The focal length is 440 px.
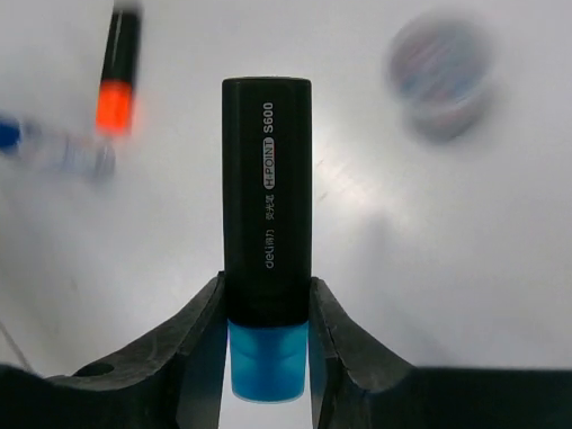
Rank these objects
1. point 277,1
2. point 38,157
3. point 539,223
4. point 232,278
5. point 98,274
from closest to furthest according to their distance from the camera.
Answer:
point 232,278 → point 539,223 → point 38,157 → point 277,1 → point 98,274

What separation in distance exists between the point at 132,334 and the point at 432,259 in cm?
23.5

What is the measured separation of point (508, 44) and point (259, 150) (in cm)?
24.7

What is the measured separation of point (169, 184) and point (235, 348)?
230mm

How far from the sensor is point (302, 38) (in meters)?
0.328

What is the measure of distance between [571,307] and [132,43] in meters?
0.367

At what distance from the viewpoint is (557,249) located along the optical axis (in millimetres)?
271

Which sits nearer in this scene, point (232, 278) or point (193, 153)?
point (232, 278)

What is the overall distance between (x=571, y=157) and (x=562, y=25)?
0.085 metres

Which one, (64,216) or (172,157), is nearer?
(172,157)

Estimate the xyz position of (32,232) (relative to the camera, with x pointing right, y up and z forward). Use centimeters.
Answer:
(-22.0, -1.6, 38.0)

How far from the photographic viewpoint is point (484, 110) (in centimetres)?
29.0

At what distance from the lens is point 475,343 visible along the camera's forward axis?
0.278 m

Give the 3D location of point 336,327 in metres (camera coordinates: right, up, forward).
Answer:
(0.011, -0.025, 0.098)

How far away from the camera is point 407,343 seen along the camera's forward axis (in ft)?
0.950

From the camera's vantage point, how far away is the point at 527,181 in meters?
0.279

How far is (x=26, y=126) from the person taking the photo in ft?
0.927

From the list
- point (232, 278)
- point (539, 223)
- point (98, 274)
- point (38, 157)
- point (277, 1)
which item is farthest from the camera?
point (98, 274)

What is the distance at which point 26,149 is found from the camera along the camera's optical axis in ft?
0.936

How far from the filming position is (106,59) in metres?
0.355

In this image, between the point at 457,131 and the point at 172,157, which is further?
the point at 172,157

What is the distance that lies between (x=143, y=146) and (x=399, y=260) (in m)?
0.217

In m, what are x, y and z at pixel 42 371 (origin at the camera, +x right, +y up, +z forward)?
(-0.206, -0.132, 0.366)
